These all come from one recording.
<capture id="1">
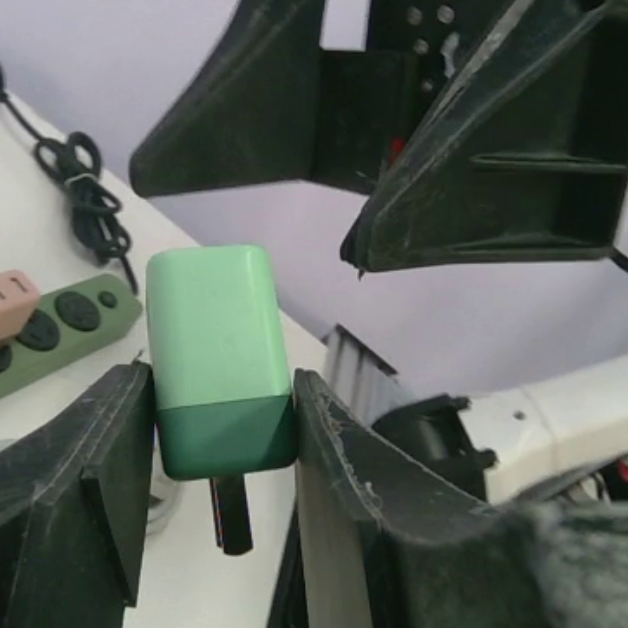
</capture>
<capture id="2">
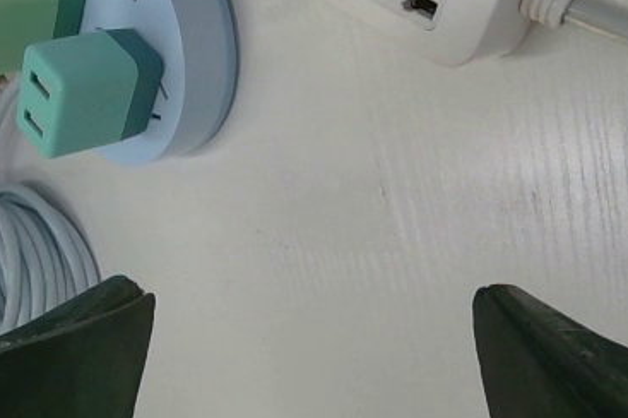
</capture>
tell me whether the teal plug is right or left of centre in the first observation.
Left

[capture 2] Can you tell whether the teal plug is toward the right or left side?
Left

